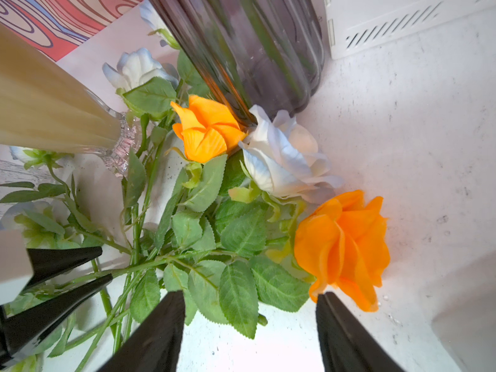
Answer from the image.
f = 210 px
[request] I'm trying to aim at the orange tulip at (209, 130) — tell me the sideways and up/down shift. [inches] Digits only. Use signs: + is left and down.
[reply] [1.3, -2.1]
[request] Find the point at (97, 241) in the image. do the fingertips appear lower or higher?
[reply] lower
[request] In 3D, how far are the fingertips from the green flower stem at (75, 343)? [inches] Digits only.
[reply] 12.5
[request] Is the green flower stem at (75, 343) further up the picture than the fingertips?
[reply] no
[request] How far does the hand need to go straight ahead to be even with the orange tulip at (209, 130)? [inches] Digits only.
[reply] 3.4
